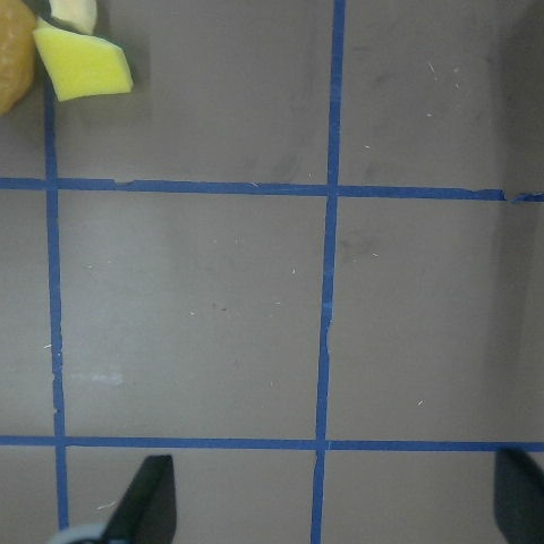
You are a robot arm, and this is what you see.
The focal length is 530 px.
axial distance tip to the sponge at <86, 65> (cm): 26.9
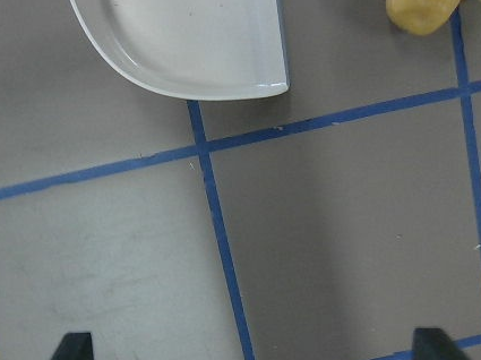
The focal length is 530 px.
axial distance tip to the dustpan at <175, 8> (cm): 31.8
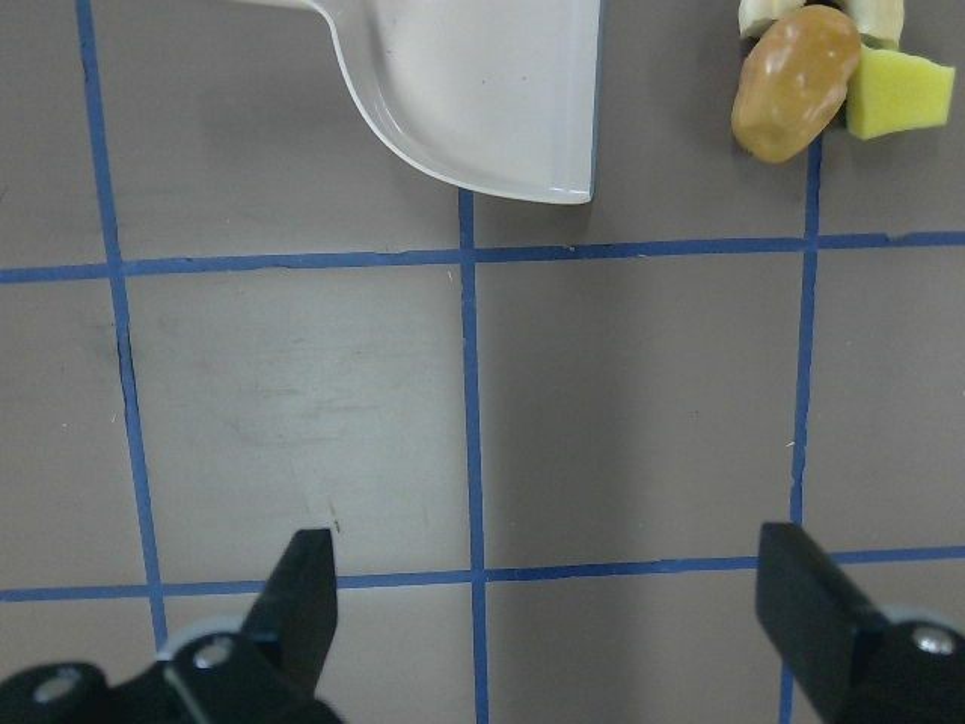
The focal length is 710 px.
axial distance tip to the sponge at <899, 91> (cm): 32.5
